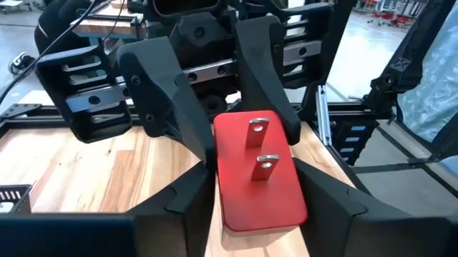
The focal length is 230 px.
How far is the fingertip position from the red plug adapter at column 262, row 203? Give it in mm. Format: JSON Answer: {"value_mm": 29}
